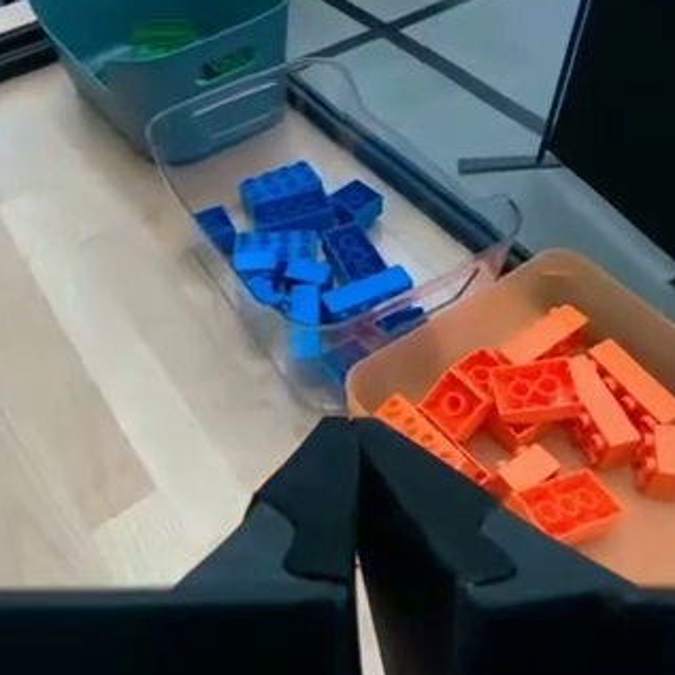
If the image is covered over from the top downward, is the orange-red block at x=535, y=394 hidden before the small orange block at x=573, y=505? Yes.
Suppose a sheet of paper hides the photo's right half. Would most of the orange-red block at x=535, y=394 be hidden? Yes.
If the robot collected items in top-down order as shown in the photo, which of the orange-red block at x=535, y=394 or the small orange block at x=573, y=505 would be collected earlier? The orange-red block.
